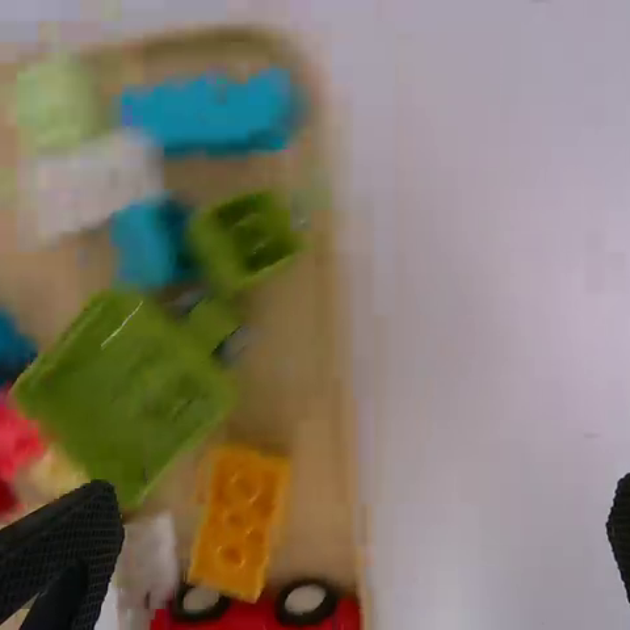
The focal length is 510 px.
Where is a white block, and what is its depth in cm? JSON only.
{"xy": [74, 189], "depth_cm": 21.6}
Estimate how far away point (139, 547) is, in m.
0.24
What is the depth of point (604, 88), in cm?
19.1
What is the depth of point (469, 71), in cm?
19.8
